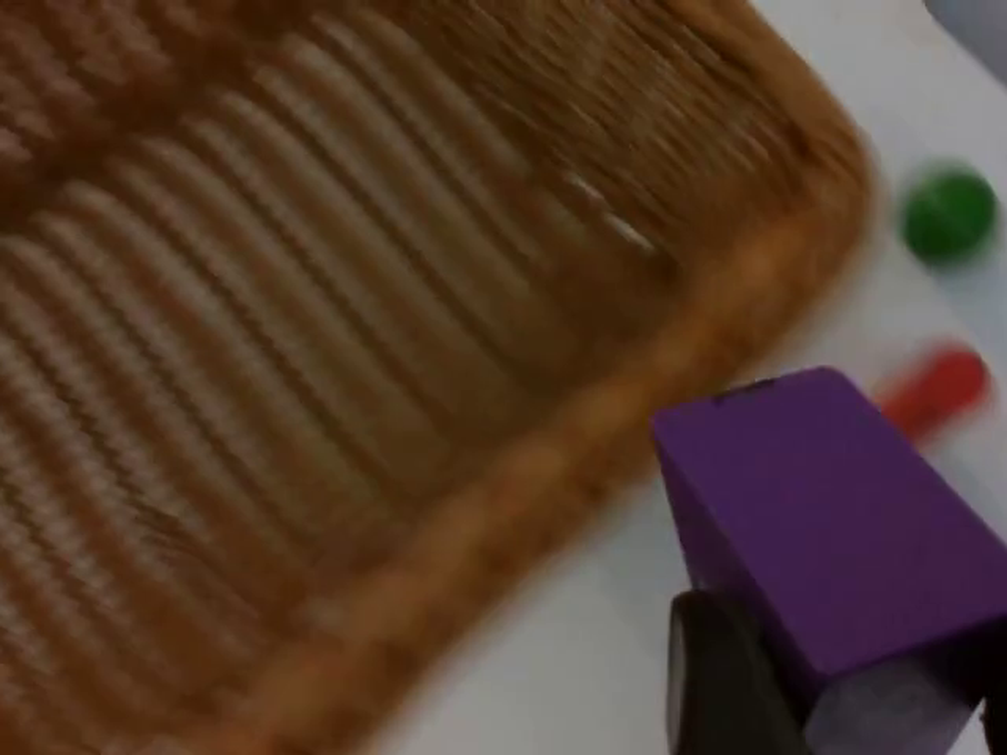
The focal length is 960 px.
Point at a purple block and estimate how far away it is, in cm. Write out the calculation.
Pixel: (812, 515)
Opposite edges: (730, 393), (962, 724)
Apparent span = √((962 - 730)² + (724 - 393)²) = 404 px
True span ≈ 5.2 cm
Depth = focal length × true span / apparent span = 960 × 5.2 / 404 = 12.4 cm
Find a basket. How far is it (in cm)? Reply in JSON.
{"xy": [365, 274], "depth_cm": 43.9}
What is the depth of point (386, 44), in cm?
47.8
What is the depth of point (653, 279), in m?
0.446
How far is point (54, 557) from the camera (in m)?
0.392
